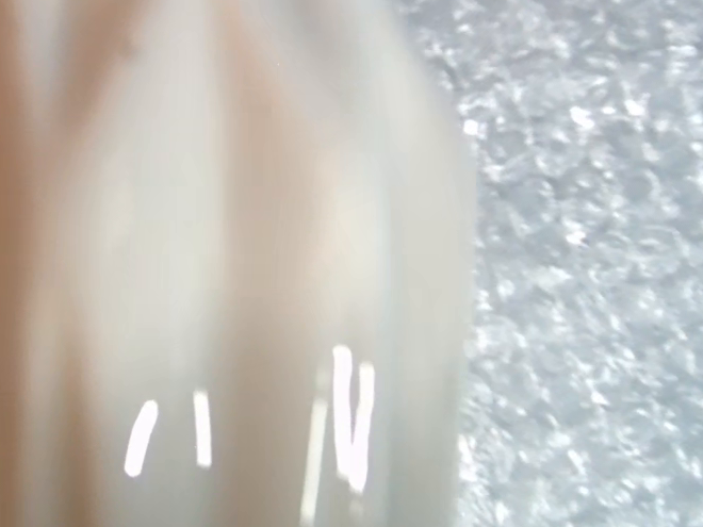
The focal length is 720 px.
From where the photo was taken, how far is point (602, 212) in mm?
137

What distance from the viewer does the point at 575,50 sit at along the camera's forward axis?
12.8 centimetres

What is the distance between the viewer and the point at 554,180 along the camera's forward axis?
13.1 cm

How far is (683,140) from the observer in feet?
0.46

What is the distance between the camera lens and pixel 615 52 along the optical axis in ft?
0.43

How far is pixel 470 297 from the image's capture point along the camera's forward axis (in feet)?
0.42

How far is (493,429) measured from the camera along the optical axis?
138 millimetres

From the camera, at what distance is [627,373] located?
14.7cm

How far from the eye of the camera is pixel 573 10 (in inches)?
4.95
